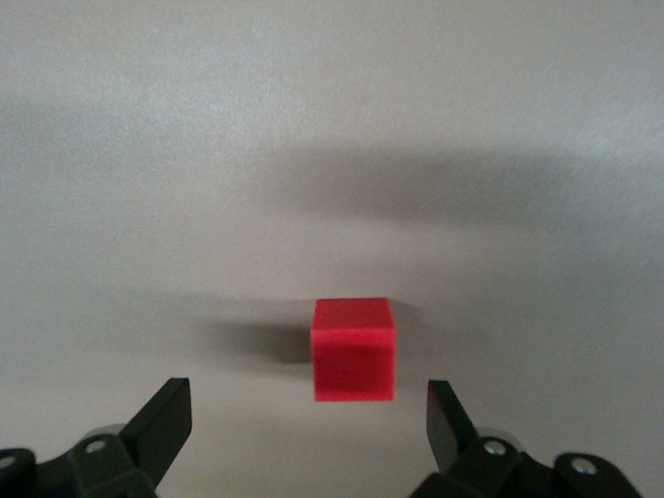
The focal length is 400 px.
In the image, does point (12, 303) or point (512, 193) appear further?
point (12, 303)

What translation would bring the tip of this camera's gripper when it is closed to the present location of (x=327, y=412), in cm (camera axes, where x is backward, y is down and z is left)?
(-3.6, 1.7, -0.6)

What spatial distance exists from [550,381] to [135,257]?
20.3cm

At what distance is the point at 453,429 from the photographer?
0.382 ft

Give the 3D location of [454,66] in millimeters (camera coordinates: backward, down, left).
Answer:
(-159, -74, -48)

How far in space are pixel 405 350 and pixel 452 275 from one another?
0.042 metres

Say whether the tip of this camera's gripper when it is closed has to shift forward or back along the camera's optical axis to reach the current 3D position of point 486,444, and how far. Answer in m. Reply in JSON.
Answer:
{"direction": "back", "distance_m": 0.059}

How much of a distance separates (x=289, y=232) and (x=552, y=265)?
117 millimetres

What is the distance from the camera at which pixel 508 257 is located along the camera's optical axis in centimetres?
17.7

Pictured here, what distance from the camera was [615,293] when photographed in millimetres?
179

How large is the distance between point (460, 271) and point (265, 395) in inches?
4.40

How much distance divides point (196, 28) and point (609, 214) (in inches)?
7.37

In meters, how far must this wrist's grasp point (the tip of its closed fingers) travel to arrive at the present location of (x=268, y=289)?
0.054

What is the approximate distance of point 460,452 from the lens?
112mm

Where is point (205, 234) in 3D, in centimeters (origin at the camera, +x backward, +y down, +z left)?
(-18.0, -0.8, 5.8)

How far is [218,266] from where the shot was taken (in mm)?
183

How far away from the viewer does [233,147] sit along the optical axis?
17.0 centimetres

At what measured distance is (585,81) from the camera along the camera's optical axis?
0.517ft

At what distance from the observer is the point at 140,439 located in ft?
0.376

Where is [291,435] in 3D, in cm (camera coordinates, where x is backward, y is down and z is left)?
(-20.4, 9.3, 2.3)

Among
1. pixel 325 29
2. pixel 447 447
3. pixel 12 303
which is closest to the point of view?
pixel 447 447

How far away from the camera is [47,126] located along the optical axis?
0.170 metres

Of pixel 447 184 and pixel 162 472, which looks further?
pixel 447 184

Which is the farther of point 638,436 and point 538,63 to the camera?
point 638,436

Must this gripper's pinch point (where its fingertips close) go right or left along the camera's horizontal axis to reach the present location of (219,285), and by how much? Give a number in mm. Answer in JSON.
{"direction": "left", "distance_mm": 43}

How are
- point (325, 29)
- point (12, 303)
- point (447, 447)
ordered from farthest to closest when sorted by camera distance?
point (12, 303) → point (325, 29) → point (447, 447)

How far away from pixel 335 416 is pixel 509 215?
4.98 inches
